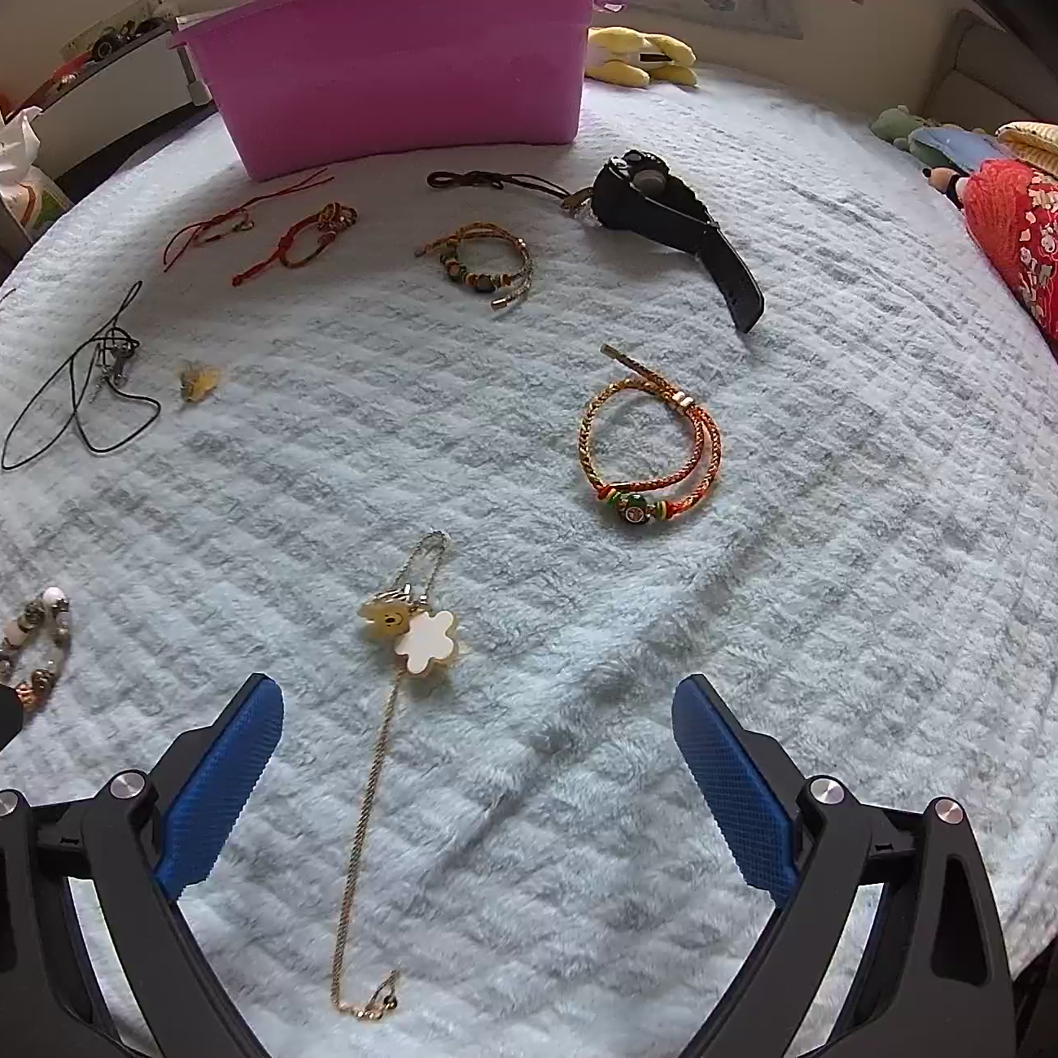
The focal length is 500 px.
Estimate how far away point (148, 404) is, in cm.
20.3
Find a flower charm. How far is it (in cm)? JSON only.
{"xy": [430, 644], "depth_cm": 13.9}
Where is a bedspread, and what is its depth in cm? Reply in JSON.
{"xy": [895, 582], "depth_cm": 13.7}
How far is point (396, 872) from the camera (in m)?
0.11
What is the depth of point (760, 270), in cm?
21.8
